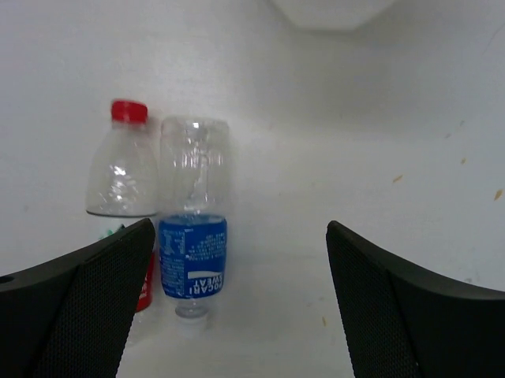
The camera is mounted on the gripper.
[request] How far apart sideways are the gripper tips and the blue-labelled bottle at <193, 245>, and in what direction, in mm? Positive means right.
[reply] -46
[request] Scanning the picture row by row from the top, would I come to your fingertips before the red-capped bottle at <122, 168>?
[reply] no
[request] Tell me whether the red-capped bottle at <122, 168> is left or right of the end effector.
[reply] left
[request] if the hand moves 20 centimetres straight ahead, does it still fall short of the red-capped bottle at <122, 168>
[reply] no
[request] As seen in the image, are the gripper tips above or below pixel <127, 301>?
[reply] above
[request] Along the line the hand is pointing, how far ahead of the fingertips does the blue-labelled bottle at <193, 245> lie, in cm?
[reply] 5.4
